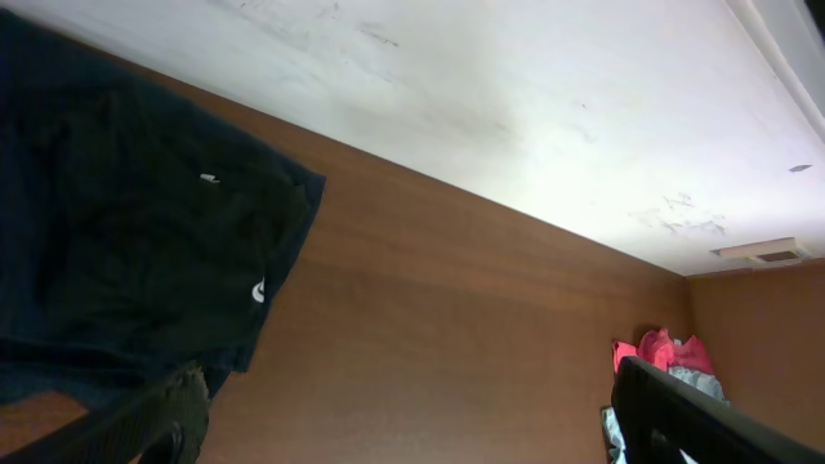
Along where the gripper points, the separation between its tips and the dark cloth at (159, 210) is 8.6 in.
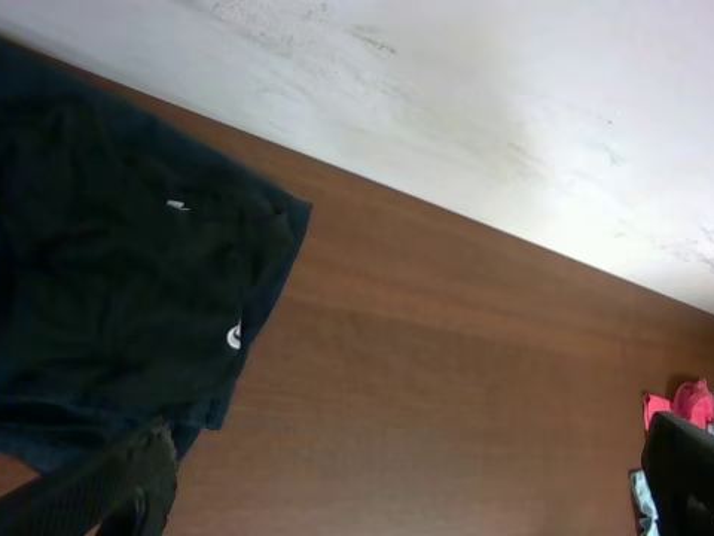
Along where the gripper points, the separation between its tips and the dark cloth at (119, 240) is 8.7 in.
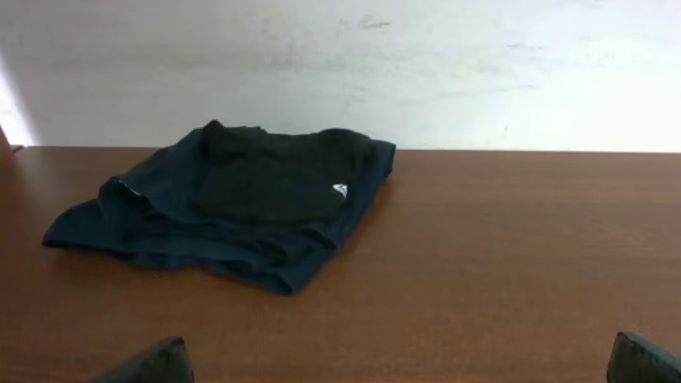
Along where the gripper points, the separation between its tips and the dark cloth at (274, 175) is 13.0 in.
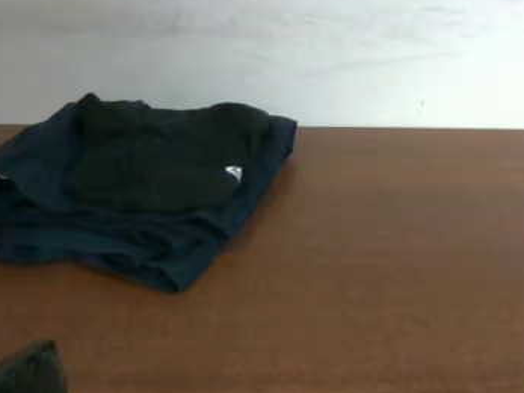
Along where the gripper points, the separation between its tips and the dark cloth at (159, 156) is 13.0 in.
